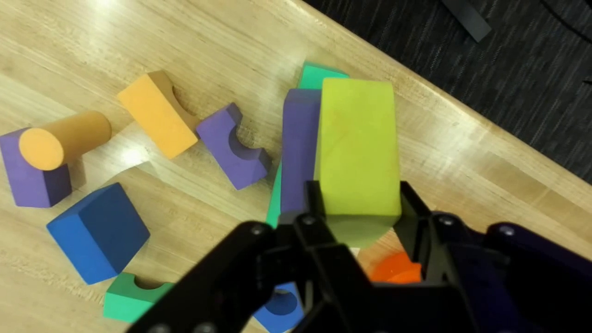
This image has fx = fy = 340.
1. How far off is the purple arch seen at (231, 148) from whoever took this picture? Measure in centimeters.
Approx. 32.8cm
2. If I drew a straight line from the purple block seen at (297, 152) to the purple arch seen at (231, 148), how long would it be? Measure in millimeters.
Approx. 139mm
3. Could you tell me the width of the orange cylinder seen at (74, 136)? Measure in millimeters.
Approx. 39mm
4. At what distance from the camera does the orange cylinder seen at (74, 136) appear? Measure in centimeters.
Approx. 30.9cm
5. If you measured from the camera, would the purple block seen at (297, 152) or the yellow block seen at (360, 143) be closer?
The yellow block
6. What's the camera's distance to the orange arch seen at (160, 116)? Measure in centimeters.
Approx. 31.7cm
